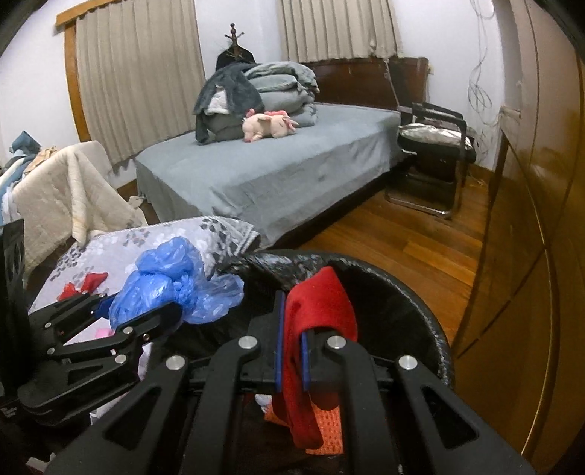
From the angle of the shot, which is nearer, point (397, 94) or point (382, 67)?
point (397, 94)

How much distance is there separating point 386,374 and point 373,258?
1.02m

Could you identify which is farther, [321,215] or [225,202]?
[321,215]

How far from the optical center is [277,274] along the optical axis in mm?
309

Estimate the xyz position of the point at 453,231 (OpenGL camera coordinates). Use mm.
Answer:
(920, 37, -1091)

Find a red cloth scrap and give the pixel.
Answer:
[320, 296]

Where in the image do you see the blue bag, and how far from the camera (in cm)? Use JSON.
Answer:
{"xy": [177, 285], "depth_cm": 15.8}

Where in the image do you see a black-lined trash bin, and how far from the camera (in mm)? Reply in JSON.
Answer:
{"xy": [433, 327], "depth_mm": 214}

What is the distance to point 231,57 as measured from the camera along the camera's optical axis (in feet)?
6.91

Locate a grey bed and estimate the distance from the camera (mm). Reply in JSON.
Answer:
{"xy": [271, 172], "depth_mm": 845}

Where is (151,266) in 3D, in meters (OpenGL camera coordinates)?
(-0.112, -0.022, -0.158)

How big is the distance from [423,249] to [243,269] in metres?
1.01

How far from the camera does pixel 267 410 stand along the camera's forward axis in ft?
0.81

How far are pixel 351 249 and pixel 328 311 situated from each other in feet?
3.37

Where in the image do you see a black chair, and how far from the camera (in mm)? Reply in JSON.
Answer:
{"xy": [433, 146], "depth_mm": 1021}

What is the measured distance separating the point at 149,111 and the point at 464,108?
3.10 m

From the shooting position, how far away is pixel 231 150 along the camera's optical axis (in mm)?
1073

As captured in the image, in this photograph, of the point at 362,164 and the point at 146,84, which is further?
the point at 146,84

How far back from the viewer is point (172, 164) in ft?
3.64

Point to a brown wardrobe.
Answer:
(534,221)

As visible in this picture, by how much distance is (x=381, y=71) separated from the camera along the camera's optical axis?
1.65 m

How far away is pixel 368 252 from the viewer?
106.3 centimetres

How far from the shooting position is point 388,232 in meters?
1.16
